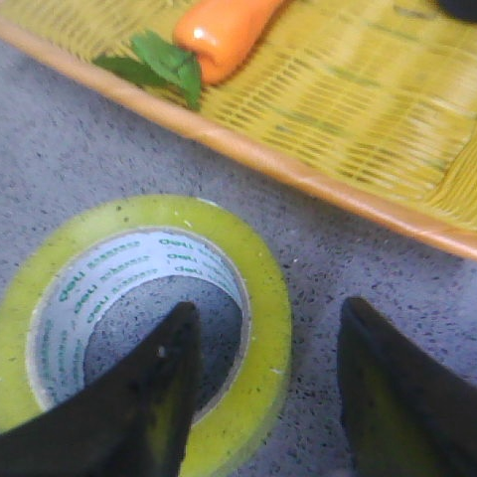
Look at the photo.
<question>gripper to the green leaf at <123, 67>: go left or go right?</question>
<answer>Left.</answer>
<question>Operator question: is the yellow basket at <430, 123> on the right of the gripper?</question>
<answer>Yes.</answer>
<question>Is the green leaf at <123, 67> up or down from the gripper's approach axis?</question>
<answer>Up.</answer>
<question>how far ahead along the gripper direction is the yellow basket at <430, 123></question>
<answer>16.5cm.</answer>
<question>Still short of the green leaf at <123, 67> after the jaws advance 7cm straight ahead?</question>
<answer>Yes.</answer>
